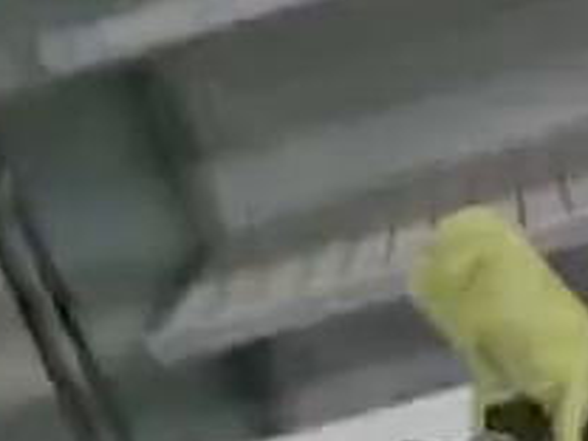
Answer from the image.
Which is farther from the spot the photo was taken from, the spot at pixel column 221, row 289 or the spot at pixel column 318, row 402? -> the spot at pixel column 318, row 402
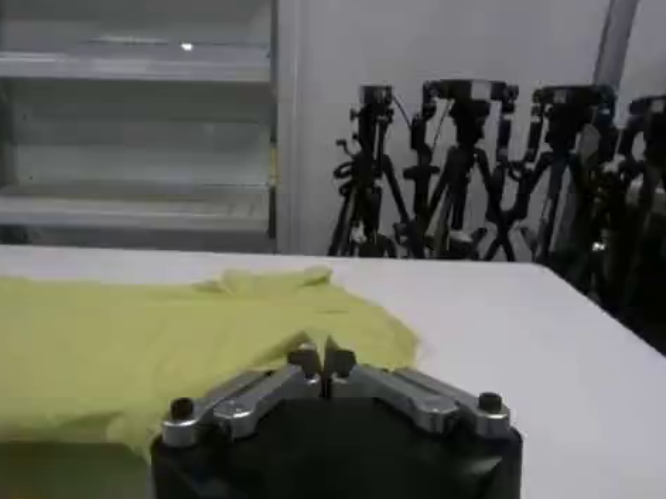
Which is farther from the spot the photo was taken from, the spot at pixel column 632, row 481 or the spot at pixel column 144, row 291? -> the spot at pixel column 144, row 291
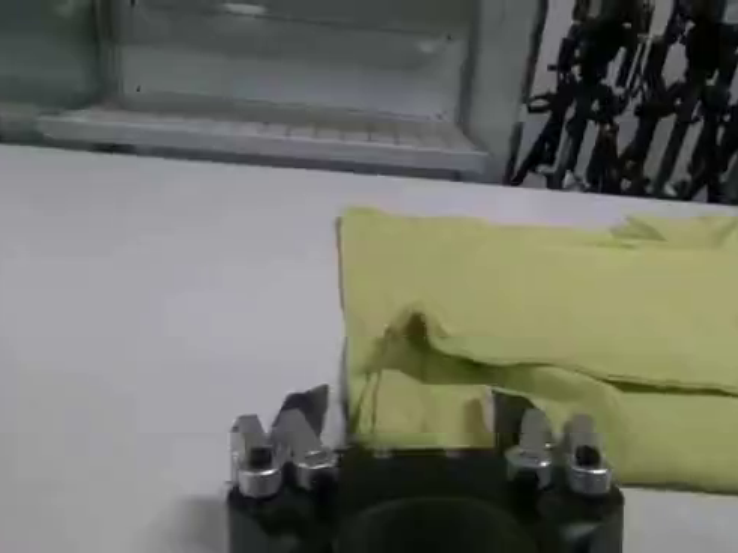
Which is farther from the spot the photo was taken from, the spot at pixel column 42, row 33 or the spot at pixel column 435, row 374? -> the spot at pixel column 42, row 33
